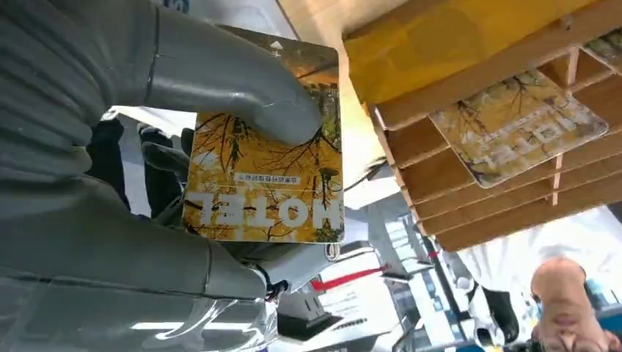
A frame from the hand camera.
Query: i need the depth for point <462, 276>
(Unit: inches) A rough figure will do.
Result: roughly 67 in
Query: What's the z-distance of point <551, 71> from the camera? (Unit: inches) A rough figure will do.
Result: roughly 7 in
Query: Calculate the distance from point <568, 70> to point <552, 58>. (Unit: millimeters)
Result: roughly 22 mm
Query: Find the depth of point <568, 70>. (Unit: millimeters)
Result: roughly 163 mm
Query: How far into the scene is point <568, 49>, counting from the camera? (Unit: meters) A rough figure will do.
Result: roughly 0.15 m
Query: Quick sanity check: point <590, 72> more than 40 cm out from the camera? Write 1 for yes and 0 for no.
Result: 0
